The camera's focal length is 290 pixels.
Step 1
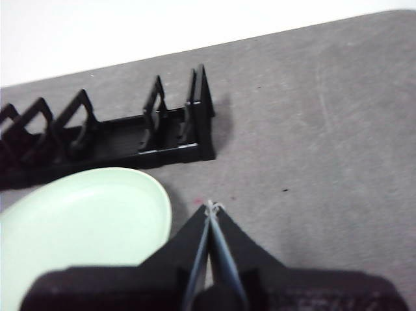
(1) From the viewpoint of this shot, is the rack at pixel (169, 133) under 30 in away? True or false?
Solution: True.
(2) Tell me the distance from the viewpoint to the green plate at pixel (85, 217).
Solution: Approx. 12.5 in.
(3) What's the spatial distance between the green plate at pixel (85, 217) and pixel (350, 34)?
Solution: Approx. 22.7 in.
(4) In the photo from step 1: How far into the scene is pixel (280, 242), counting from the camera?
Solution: Approx. 9.6 in.
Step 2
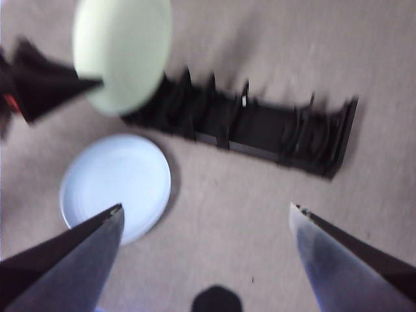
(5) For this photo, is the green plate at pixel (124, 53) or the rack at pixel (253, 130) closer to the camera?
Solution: The green plate.
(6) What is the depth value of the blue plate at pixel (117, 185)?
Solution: Approx. 21.1 in.
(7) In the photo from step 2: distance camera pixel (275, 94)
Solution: Approx. 22.0 in.
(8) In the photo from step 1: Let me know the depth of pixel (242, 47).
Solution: Approx. 25.9 in.
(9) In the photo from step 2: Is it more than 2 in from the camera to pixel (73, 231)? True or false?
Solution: True.
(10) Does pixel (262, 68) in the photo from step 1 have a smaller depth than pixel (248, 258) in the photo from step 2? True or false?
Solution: False.
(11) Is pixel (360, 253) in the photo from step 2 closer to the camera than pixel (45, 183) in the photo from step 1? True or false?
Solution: True.
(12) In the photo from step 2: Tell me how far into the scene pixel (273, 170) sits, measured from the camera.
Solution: Approx. 19.9 in.
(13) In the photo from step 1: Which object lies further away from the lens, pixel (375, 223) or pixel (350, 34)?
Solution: Pixel (350, 34).
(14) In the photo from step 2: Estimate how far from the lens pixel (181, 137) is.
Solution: Approx. 21.9 in.
